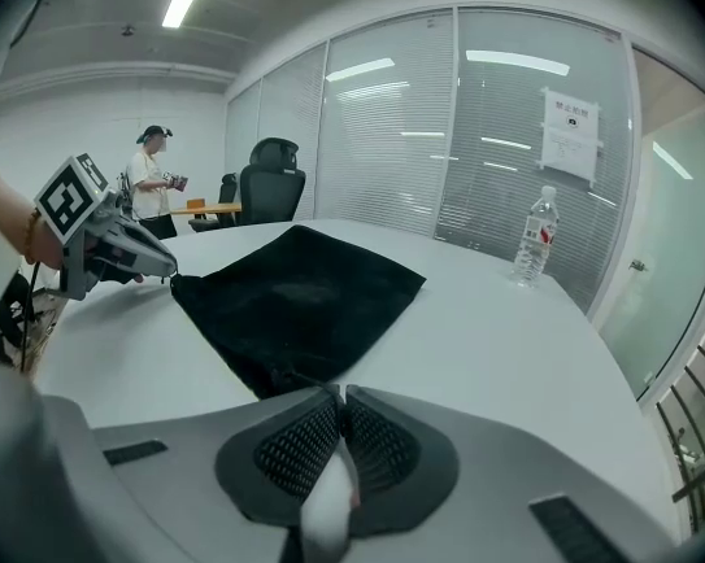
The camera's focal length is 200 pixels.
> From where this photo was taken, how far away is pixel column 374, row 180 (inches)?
52.3 in
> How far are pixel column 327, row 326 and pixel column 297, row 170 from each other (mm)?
1131 mm
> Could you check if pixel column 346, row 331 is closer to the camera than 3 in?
no
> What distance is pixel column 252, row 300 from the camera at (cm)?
19.8 cm
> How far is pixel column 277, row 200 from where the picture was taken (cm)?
101.4 cm
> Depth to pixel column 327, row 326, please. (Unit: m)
0.180 m
